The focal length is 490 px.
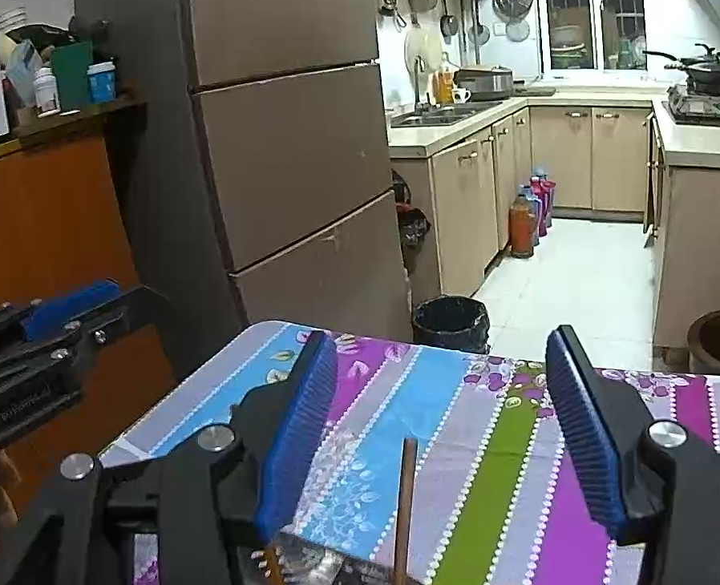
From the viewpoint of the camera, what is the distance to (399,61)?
238.7 centimetres

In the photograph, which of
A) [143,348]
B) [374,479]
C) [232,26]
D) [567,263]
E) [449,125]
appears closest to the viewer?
[374,479]

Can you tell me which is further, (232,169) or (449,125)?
(449,125)

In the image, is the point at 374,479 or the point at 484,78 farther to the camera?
the point at 484,78

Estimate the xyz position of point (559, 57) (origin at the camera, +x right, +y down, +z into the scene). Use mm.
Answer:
(1348, -1614, 2913)

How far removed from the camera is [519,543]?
0.375m

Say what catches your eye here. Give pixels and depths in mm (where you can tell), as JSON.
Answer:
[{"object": "floral tablecloth", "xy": [496, 456], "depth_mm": 474}, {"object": "bin", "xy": [452, 323]}, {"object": "tall fridge", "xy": [262, 54], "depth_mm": 857}, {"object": "orange cabinet", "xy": [30, 214], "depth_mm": 775}]

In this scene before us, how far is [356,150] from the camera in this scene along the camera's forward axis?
1.143 m

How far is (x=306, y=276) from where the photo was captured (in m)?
1.078

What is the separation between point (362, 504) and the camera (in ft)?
1.481

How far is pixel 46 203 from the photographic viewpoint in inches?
31.51

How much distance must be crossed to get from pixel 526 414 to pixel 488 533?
0.165 meters

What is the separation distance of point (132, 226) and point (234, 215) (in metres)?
0.413

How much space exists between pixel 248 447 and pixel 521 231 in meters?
2.612

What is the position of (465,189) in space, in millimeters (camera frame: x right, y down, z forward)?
(429, -420, 1951)

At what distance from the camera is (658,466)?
0.221ft

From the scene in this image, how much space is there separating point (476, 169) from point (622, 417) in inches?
81.39

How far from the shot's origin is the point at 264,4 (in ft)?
2.704
